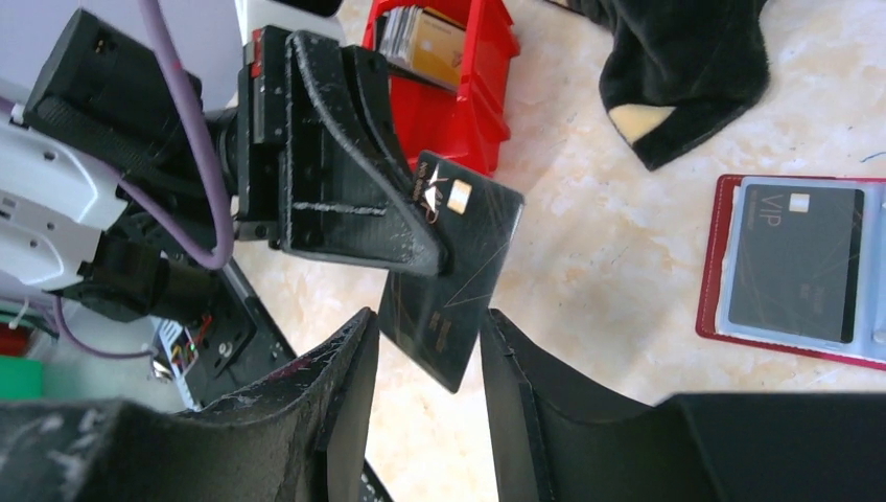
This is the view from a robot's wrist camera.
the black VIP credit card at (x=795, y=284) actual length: 3.3 in.
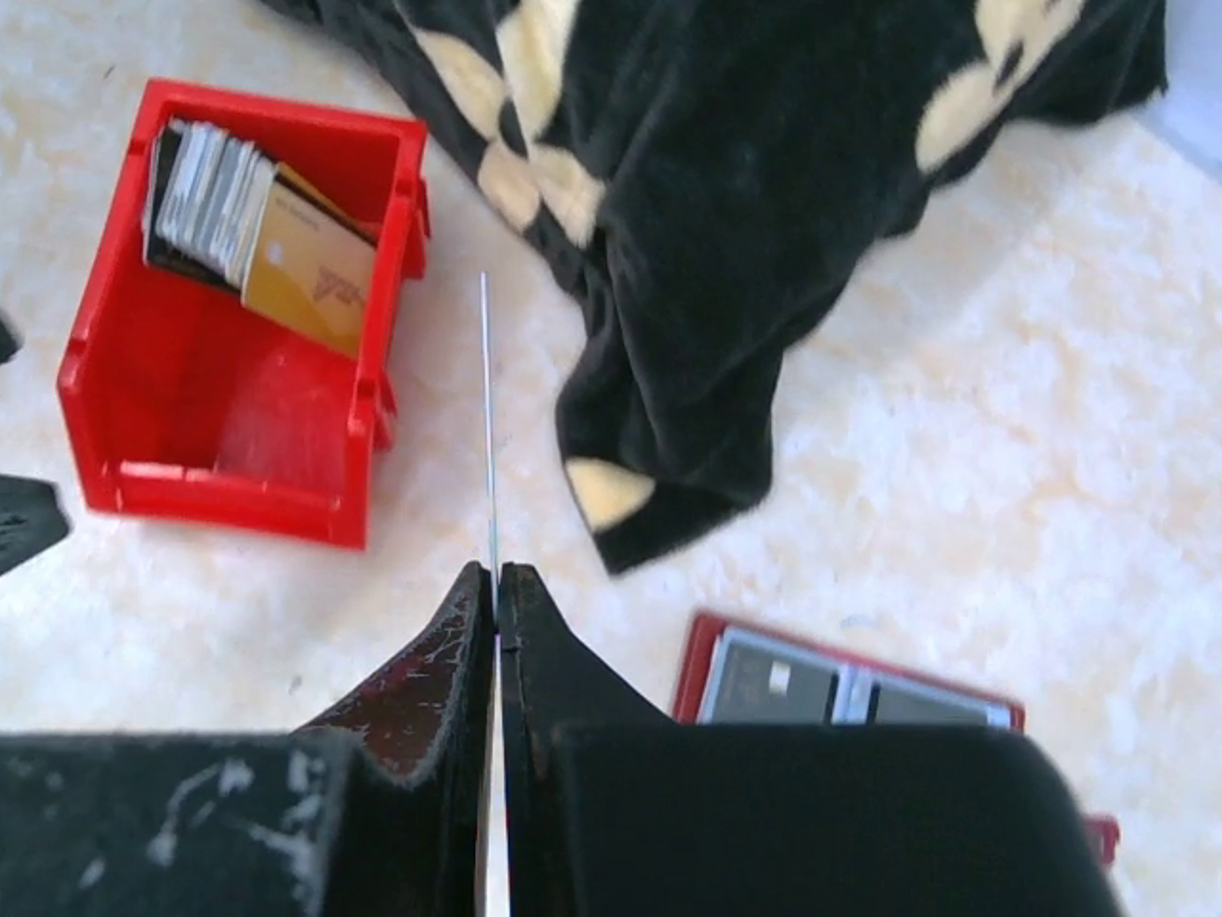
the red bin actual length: 7.1 in.
